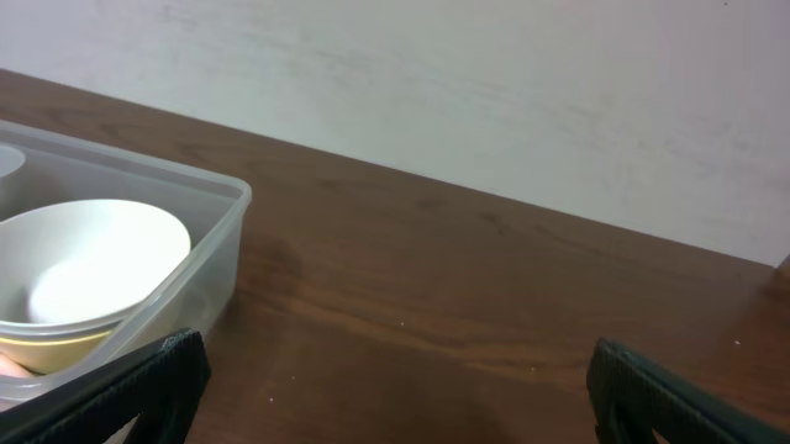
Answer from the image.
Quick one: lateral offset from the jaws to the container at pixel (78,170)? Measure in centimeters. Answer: 24 centimetres left
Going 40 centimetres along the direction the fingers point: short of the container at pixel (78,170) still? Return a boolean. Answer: false
